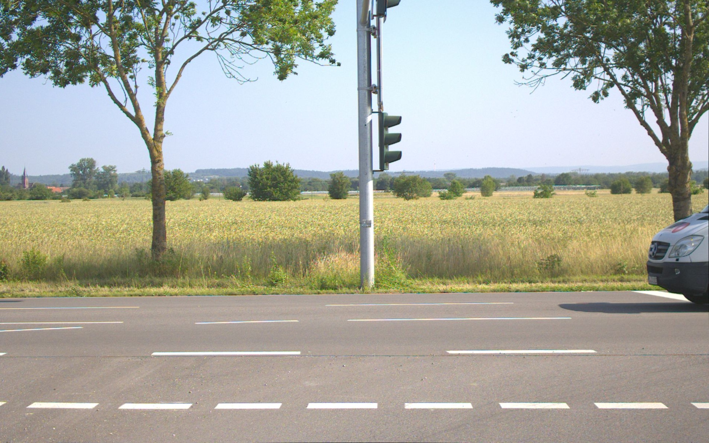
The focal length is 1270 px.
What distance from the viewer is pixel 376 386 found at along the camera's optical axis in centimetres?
1049

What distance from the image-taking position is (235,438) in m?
8.16

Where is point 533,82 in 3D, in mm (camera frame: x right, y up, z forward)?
(4916, 3631, 34287)

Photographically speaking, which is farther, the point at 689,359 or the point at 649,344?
the point at 649,344

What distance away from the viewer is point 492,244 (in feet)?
116

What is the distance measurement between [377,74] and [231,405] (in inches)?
632

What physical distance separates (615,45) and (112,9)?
574 inches

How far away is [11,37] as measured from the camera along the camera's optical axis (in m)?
32.3

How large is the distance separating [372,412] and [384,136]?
635 inches

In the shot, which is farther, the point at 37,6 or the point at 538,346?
the point at 37,6

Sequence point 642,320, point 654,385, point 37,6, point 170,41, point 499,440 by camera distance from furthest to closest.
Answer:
1. point 37,6
2. point 170,41
3. point 642,320
4. point 654,385
5. point 499,440

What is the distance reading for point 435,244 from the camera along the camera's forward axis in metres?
37.5

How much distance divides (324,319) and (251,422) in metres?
8.49

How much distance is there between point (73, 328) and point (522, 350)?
598cm

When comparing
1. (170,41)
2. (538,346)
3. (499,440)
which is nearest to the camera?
(499,440)

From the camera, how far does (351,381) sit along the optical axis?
422 inches

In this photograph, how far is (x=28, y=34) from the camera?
34.7 metres

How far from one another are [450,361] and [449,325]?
3.98m

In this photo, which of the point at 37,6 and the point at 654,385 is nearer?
the point at 654,385

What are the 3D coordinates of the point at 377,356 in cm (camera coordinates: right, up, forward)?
(26, -139, 1275)

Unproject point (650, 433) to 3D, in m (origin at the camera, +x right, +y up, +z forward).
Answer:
(1.96, -1.42, 8.33)

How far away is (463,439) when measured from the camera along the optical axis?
806 centimetres

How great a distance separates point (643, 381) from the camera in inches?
424
